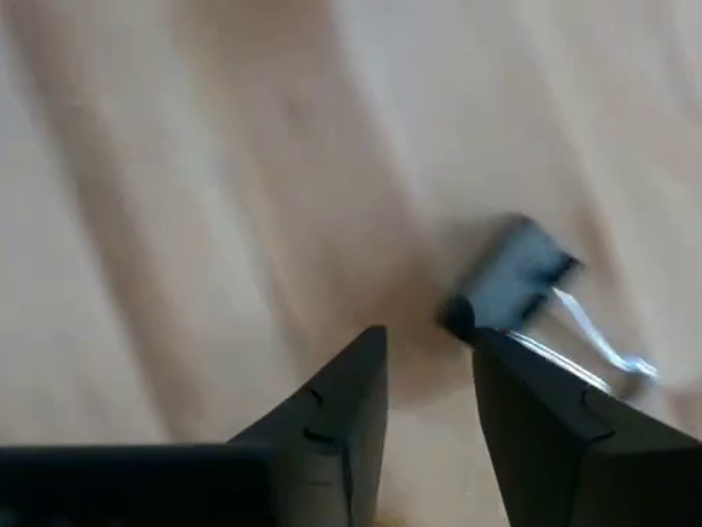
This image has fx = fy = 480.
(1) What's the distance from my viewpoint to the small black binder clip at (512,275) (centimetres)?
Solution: Looks like 11.1 cm.
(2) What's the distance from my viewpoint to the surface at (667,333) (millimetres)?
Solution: Somewhere near 114 mm.
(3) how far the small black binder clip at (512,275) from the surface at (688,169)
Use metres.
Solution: approx 0.052 m
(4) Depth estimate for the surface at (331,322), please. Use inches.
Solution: I'd estimate 5.1 in.
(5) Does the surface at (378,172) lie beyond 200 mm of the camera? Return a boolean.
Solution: False
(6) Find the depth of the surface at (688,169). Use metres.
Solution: The depth is 0.110 m.
